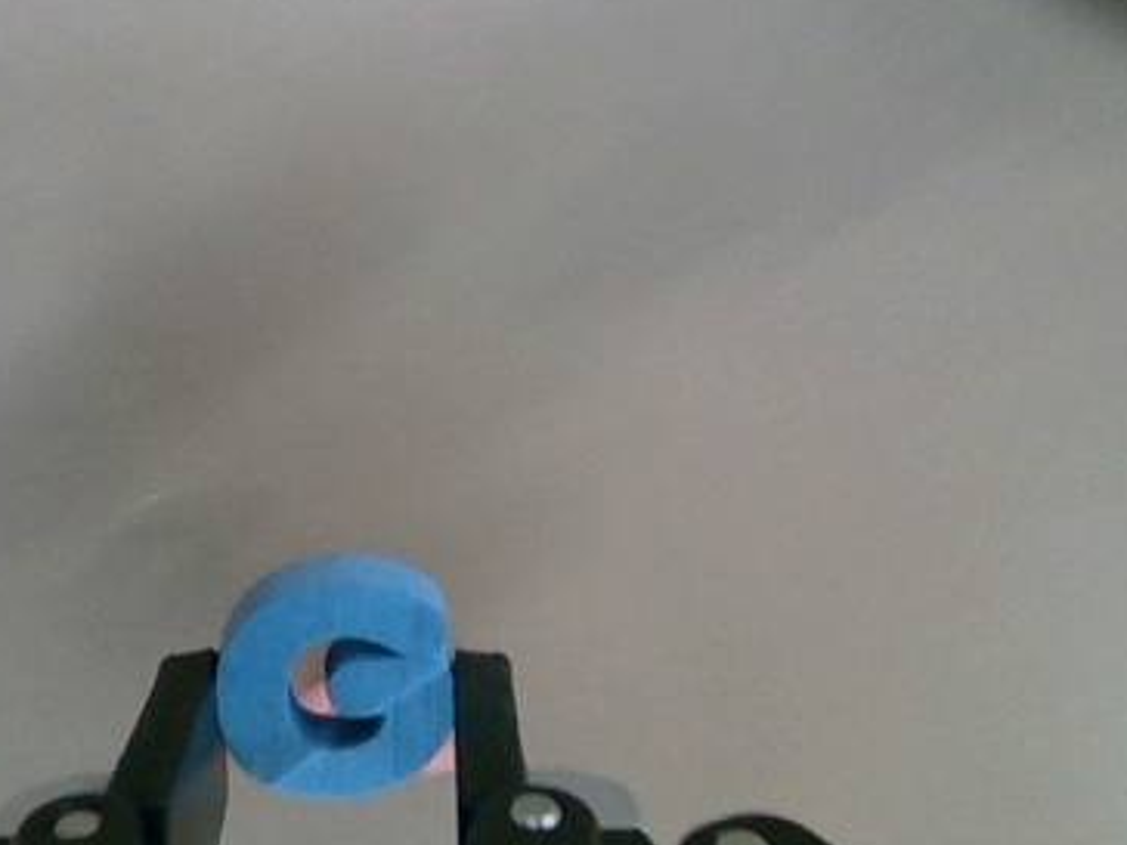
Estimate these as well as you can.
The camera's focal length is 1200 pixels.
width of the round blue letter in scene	1.2 inches
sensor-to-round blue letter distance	6.0 inches
